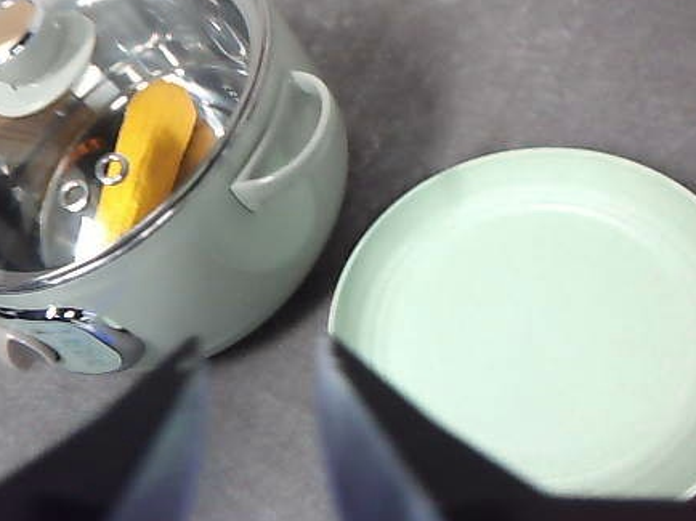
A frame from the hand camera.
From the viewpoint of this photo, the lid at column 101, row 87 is fifty centimetres away.
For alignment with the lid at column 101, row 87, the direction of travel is left.
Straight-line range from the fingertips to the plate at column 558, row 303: twenty-eight centimetres.
